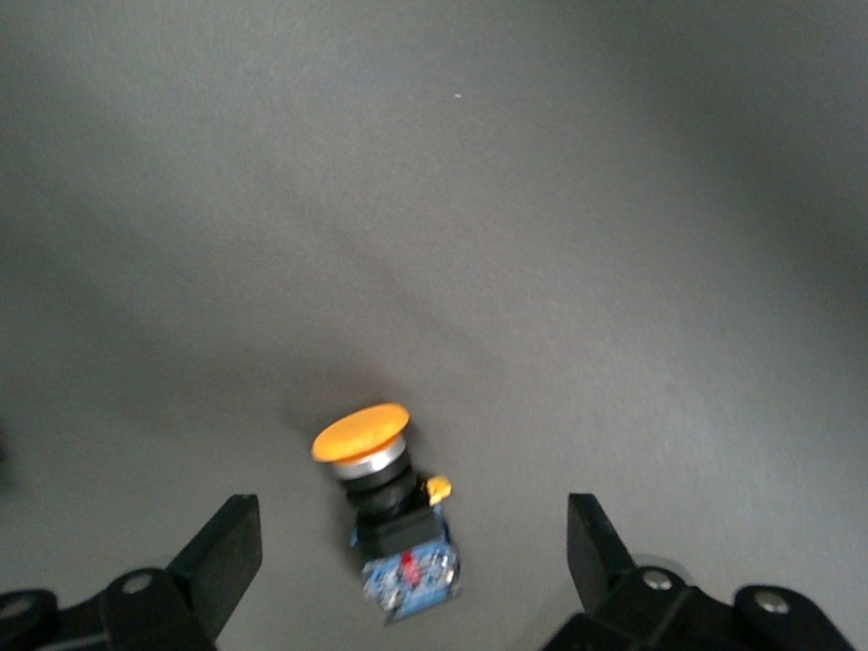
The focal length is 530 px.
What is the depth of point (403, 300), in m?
0.223
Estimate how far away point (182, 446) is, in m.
0.216
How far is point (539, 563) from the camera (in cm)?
23.7
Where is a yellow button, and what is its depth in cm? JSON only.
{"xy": [369, 430], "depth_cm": 20.0}
